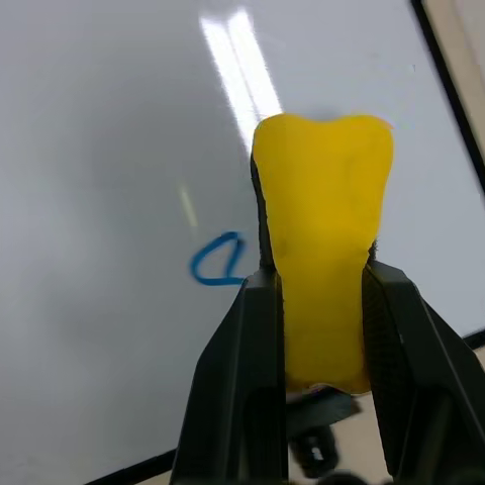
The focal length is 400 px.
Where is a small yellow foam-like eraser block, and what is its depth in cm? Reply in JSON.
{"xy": [318, 273], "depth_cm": 9.1}
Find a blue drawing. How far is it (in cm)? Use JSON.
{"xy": [216, 259], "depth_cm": 12.4}
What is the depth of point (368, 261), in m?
0.09
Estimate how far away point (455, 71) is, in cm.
13.5
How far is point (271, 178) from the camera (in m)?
0.10
